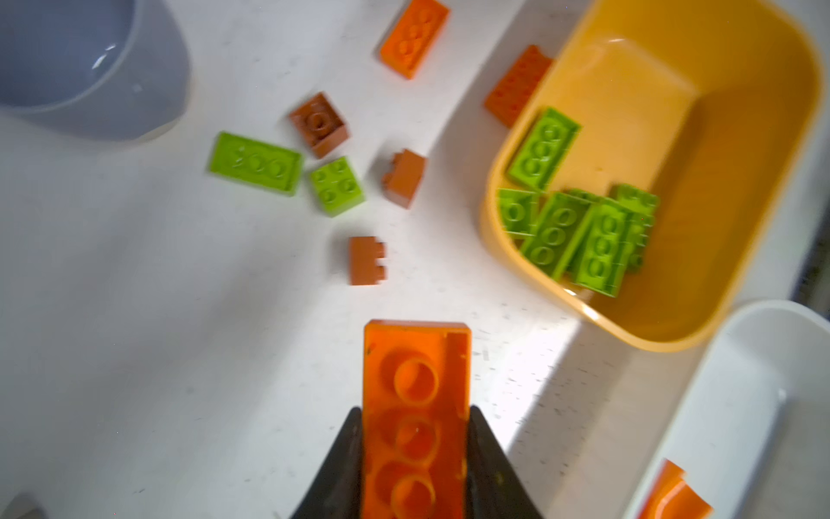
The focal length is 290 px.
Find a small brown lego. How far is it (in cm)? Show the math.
Position in the image: (318, 123)
Edge pixels: (303, 137), (337, 113)
Size in the image = √((337 - 303)² + (137 - 113)²) = 42 px
Real size ≈ 3.1 cm
Depth = focal length · real size / size in the image = 290 · 3.1 / 42 = 21.4 cm
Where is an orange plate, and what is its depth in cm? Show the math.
Position in the image: (416, 361)
Edge pixels: (363, 419), (467, 421)
Size in the image = √((467 - 363)² + (421 - 419)²) = 104 px
Real size ≈ 3.0 cm
Depth = focal length · real size / size in the image = 290 · 3.0 / 104 = 8.4 cm
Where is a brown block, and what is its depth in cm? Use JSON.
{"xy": [367, 249], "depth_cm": 20.3}
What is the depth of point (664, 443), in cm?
16.5
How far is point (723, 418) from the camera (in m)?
0.233
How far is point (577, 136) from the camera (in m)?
0.250
